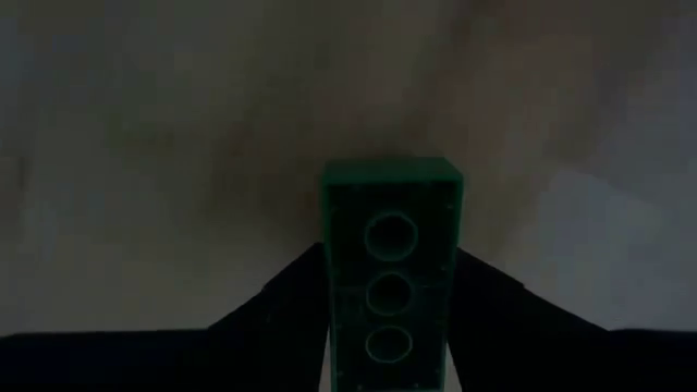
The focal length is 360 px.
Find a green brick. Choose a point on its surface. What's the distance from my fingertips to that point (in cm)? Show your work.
Where the fingertips would meet: pixel (386, 258), depth ≈ 10.9 cm
Green brick: pixel (392, 272), depth ≈ 8.7 cm
Forward = object depth - fingertip depth = 8.7 - 10.9 = -2.2 cm
Right of the fingertips ≈ -0.1 cm
Down from the fingertips ≈ 0.0 cm
Distance = sqrt(forward^2 + right^2 + down^2) = sqrt((-2.2)^2 + (-0.1)^2 + 0.0^2) = 2.2 cm
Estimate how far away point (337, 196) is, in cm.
8.0
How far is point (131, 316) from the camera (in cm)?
12.0
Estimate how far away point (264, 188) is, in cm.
10.7
